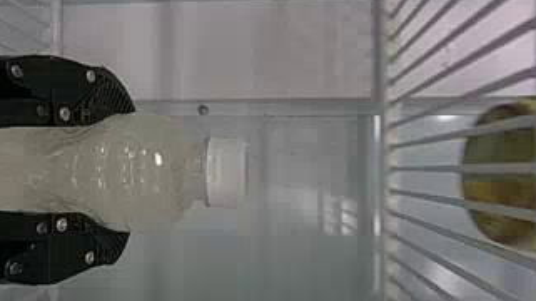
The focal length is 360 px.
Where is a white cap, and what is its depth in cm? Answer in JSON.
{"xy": [224, 149], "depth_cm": 15.2}
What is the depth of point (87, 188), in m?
0.149
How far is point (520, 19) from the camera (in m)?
0.285
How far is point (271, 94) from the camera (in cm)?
30.1
